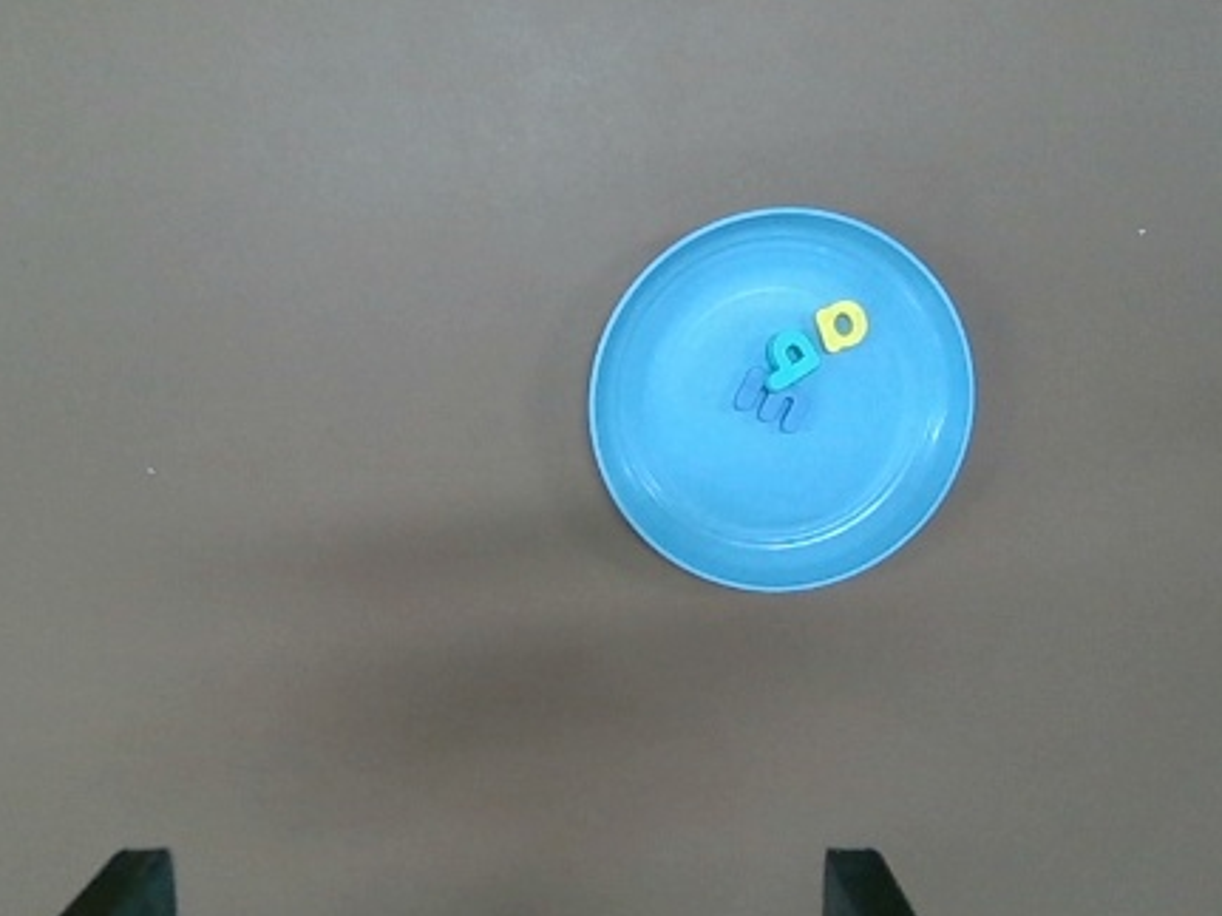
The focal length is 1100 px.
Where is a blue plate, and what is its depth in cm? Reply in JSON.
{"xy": [749, 503], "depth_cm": 58.5}
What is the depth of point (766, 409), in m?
0.577
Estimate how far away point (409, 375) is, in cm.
57.9
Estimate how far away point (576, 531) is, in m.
0.595
